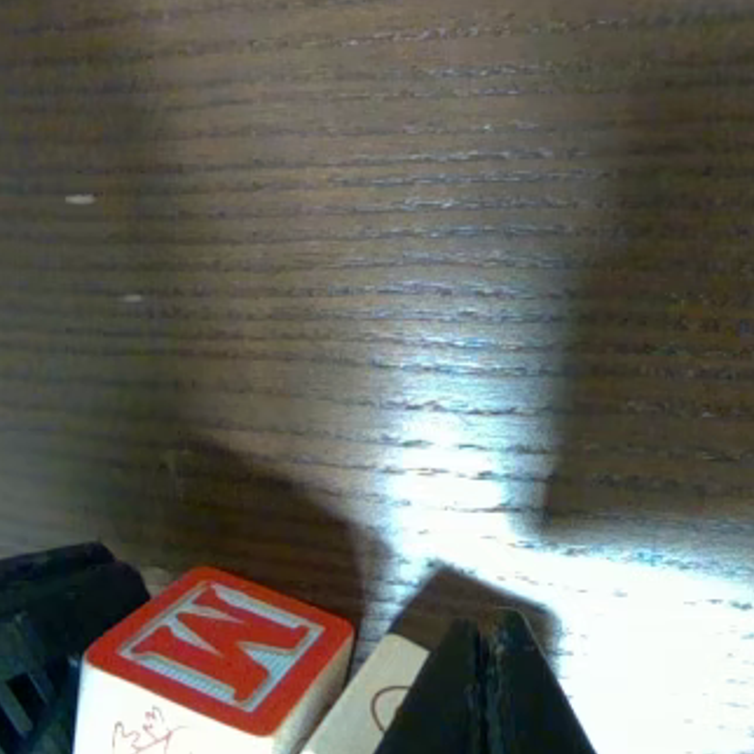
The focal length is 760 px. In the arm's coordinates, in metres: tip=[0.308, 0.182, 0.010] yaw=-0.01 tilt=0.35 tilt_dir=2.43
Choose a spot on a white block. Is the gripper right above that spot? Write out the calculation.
White block: at (214, 675)
Where the gripper would land: (508, 602)
Offset right in the image: about -0.037 m
Offset up in the image: about -0.007 m
Image right, in the arm's axes = (cos(yaw), sin(yaw)) = (cos(-0.01), sin(-0.01)) = (1.000, -0.010)
Image up, in the arm's axes = (-sin(yaw), cos(yaw)) = (0.010, 1.000)
Move = offset right * image right + offset up * image up = -0.037 * (1.000, -0.010) + (-0.007) * (0.010, 1.000) = (-0.037, -0.007) m
New position = tip + move = (0.308, 0.182) + (-0.037, -0.007) = (0.271, 0.175) m
Distance to move = sqrt((-0.037)^2 + (-0.007)^2) = 0.038 m
Lined up (within 0.02 m)? 0.038 >= 0.02, so no
